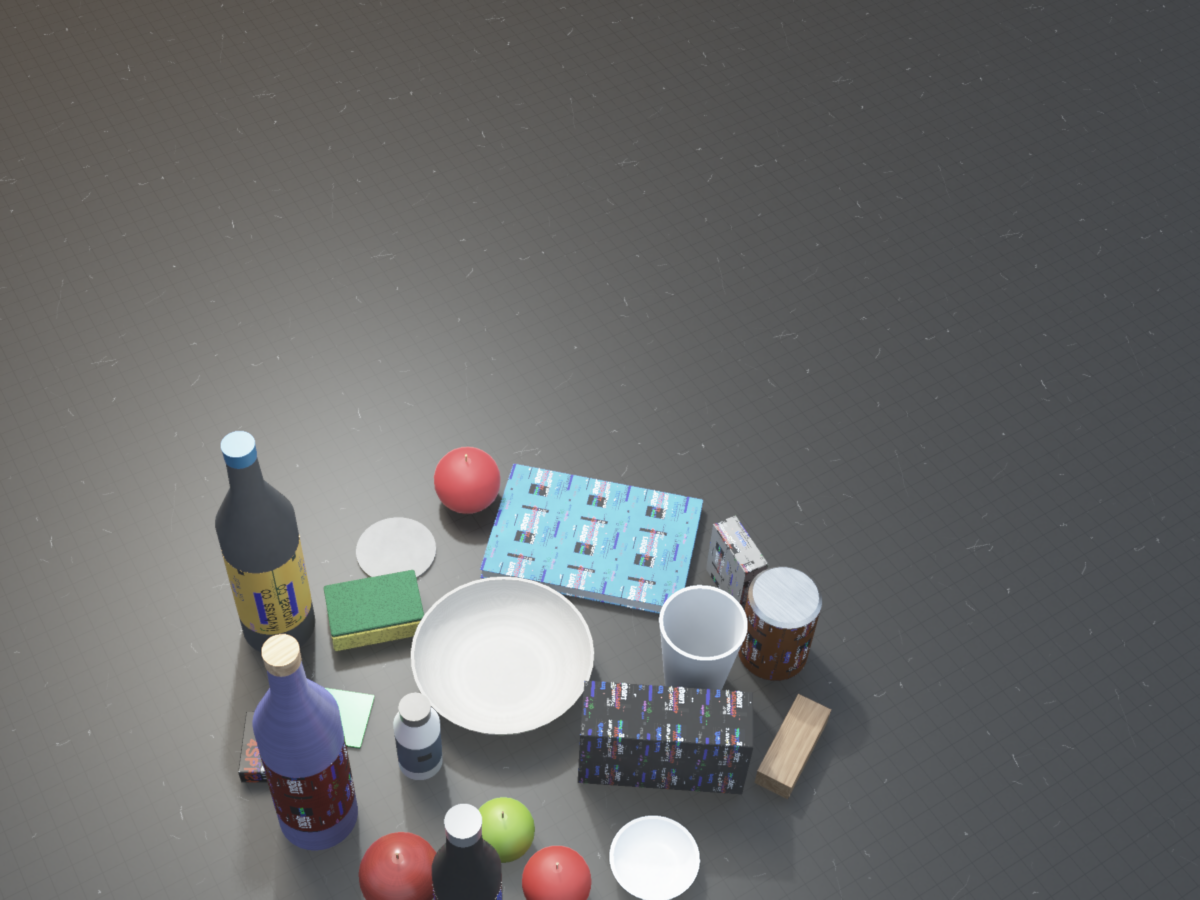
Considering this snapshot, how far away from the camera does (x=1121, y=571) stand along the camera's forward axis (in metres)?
1.712

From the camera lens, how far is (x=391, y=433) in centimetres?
179.6

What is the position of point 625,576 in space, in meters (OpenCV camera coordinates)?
(0.027, 0.136, 1.663)

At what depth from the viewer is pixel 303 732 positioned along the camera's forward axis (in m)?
1.317

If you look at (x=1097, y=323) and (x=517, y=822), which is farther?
(x=1097, y=323)

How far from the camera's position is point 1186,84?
226.6cm

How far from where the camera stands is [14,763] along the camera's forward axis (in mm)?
1516

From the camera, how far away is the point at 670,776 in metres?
1.503

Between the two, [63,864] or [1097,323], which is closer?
[63,864]

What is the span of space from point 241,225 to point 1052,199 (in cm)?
108.4

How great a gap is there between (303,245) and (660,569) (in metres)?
0.673

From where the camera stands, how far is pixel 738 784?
1.508 metres

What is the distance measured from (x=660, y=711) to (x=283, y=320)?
744mm

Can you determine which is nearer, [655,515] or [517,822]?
[517,822]

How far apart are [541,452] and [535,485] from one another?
6.3 cm

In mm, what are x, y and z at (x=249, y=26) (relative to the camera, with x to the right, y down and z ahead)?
(-515, -622, 2267)

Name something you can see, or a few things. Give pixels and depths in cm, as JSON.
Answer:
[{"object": "bowl", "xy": [502, 655], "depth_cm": 161.0}, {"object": "bottle", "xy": [303, 752], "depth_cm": 132.6}]

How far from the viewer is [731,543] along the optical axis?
161.1 cm
